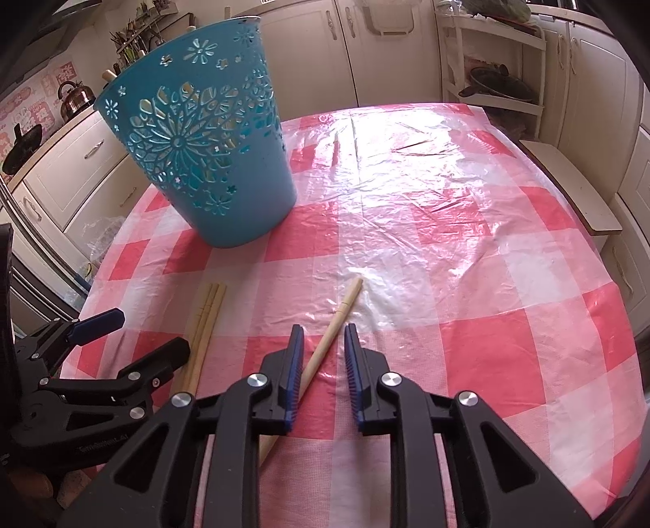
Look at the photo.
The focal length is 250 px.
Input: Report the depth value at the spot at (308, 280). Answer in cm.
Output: roughly 16.0 cm
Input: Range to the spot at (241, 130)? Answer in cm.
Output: roughly 12.9 cm
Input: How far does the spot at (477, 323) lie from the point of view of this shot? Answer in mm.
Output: roughly 115 mm
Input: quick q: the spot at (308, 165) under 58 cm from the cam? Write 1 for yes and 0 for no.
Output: 1
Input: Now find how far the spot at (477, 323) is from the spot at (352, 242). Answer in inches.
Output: roughly 3.8 in
